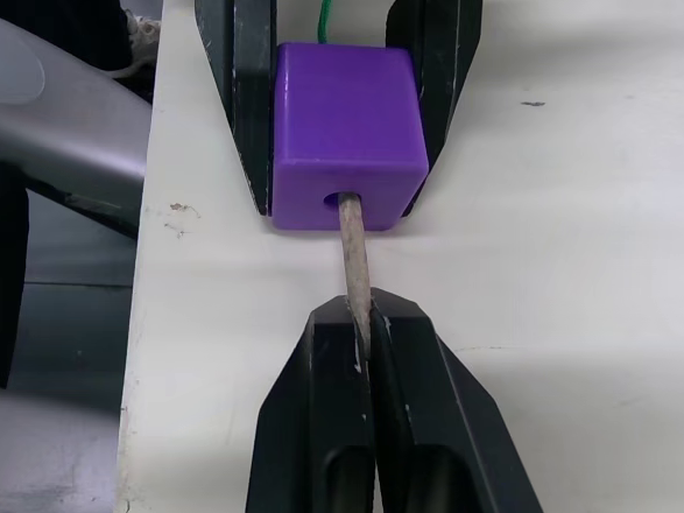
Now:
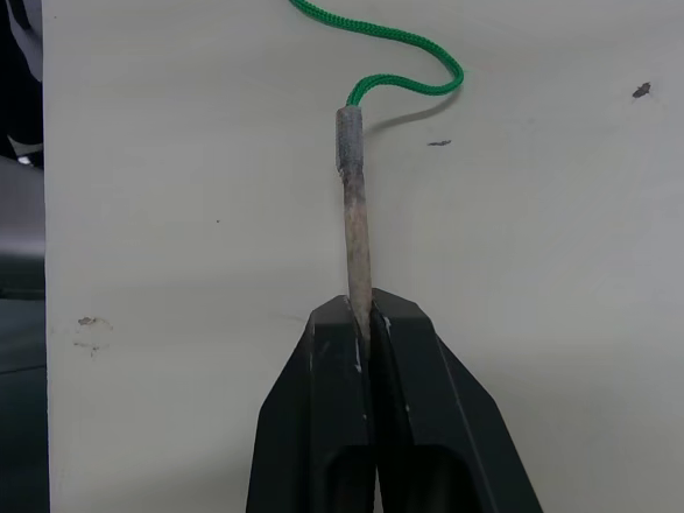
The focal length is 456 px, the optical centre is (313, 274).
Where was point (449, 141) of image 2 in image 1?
[543, 103]
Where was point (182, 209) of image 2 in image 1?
hidden
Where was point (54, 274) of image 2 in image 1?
[154, 161]
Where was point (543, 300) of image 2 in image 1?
[610, 268]
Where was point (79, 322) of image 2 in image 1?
[171, 207]
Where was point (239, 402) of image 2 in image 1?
[305, 303]
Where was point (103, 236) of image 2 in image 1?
[202, 134]
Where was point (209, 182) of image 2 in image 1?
hidden
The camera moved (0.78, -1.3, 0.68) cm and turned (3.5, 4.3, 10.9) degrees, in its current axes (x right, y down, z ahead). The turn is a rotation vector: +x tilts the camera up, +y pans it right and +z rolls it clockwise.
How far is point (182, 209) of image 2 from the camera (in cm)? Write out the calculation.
Match in image 1: hidden, so can't triangulate
Estimated depth ≈ 11.2 cm
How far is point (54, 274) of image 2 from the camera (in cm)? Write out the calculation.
Match in image 1: (154, 161)
Lens distortion: small
Without the rotation = (154, 161) rotated by (-3.5, -4.3, -10.9) degrees = (100, 223)
Disparity in y = 223 - 274 = -51 px
Pixels from centre = 223 - 274 = -51 px
Depth = (focal length · move down - pixels from centre · move ahead) / disparity = (456 · (-1.3) - (-51) · 0.68) / (-51) = (-592.8 - (-34.68)) / (-51) = -558.12 / (-51) = 10.9 cm
